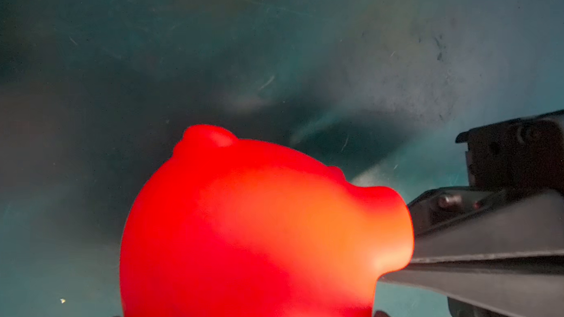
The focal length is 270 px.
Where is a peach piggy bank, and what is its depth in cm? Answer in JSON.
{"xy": [260, 248], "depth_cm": 8.3}
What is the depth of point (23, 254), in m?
0.14
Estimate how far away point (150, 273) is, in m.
0.09
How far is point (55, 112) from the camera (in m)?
0.13
